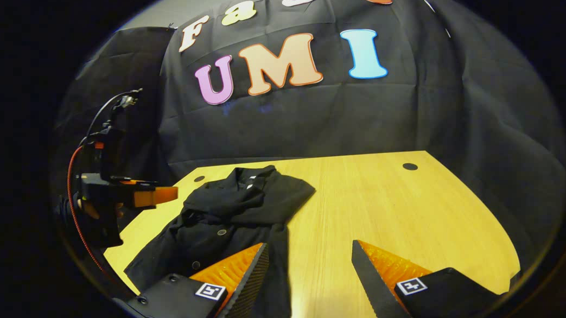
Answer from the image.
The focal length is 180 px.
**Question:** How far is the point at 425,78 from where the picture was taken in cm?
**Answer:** 51.3

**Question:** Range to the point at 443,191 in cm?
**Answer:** 31.4

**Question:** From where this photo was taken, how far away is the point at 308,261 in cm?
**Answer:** 24.6

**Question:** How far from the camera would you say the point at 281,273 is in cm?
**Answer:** 22.9

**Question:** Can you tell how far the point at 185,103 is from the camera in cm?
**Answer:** 97.5

